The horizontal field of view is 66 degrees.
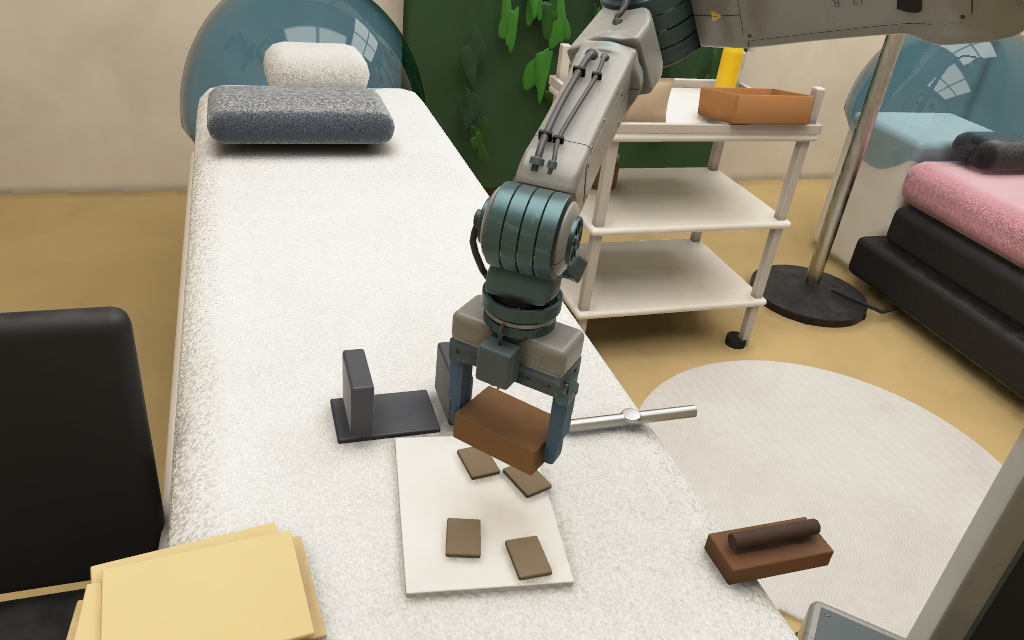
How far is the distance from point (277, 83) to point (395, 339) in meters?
1.124

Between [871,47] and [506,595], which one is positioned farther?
[871,47]

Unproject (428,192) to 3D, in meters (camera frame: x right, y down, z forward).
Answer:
(-0.164, -0.251, 1.554)

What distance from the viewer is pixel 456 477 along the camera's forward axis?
85.9cm

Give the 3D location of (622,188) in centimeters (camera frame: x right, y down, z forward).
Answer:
(35.6, -42.4, 254.6)

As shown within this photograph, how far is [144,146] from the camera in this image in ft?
10.424

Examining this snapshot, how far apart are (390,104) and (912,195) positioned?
6.511 ft

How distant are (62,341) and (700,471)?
166.2cm

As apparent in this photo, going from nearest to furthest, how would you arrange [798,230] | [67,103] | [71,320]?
[71,320] → [67,103] → [798,230]

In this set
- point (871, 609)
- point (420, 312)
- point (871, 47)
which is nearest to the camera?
point (420, 312)

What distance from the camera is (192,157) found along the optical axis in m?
2.043

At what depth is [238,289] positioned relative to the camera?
1.164 metres

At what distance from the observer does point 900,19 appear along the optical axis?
0.723 m

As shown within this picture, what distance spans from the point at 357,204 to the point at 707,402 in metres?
1.351

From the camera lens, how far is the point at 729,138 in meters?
2.217

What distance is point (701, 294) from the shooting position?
2.579 metres

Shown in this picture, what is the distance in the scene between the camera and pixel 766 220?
243.9cm

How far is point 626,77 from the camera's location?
2.457 feet

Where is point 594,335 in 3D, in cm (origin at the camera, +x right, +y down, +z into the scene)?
(27.8, 5.2, 265.9)

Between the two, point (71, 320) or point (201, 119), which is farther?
point (201, 119)

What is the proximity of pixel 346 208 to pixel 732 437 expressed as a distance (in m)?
1.343

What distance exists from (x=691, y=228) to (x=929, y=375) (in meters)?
1.039

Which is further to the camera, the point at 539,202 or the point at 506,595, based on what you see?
the point at 506,595
